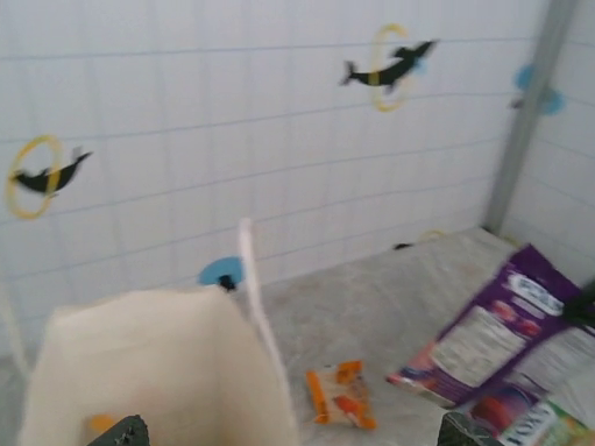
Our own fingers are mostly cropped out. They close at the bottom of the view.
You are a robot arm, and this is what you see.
forward end effector travel left to the paper bag @ (184,386): 9 inches
end effector lateral offset to the paper bag @ (184,386): Left by 3 inches
